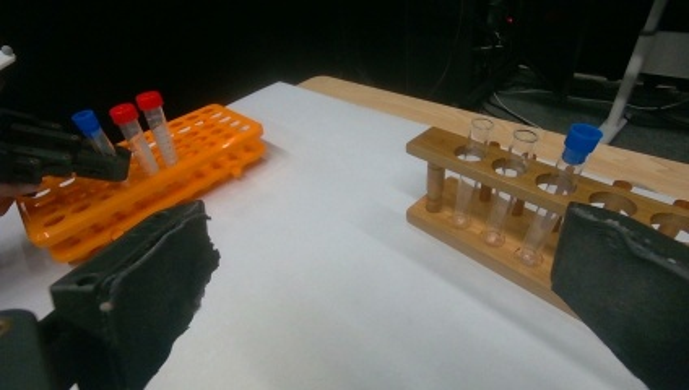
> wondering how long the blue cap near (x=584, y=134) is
2.2 cm
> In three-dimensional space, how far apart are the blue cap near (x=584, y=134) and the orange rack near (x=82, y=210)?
40.6 cm
